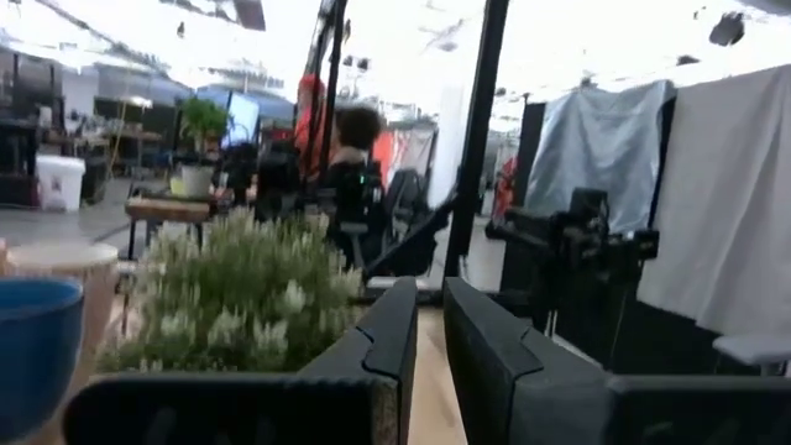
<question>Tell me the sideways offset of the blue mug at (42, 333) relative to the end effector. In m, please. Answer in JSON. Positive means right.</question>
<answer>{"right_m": -0.268}</answer>
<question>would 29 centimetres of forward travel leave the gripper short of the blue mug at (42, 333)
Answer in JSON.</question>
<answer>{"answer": false}</answer>
